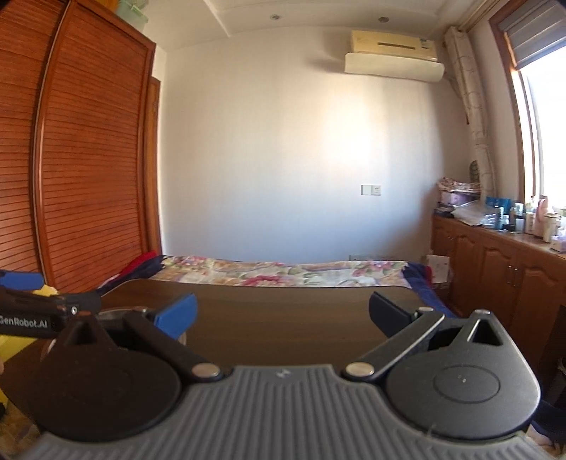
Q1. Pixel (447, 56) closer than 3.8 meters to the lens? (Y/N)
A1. Y

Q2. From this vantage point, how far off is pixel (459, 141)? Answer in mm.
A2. about 1838 millimeters

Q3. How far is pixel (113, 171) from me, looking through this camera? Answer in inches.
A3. about 40.0 inches

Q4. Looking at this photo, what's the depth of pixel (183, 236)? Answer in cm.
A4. about 228.4 centimeters

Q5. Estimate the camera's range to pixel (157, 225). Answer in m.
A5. about 2.196 meters

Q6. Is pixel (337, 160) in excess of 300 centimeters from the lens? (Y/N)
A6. N

